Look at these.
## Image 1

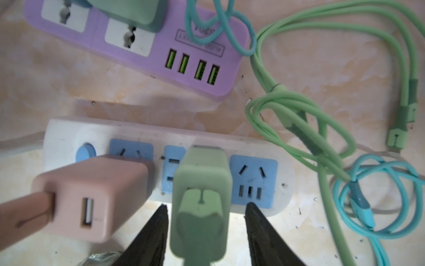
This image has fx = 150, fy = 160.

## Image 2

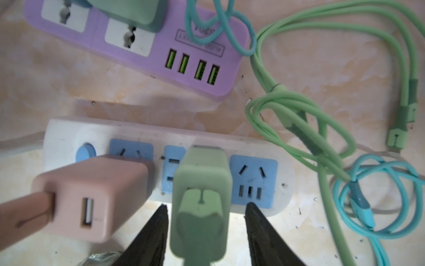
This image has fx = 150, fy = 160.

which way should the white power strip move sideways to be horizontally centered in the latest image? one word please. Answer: right
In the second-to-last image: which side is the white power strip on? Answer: left
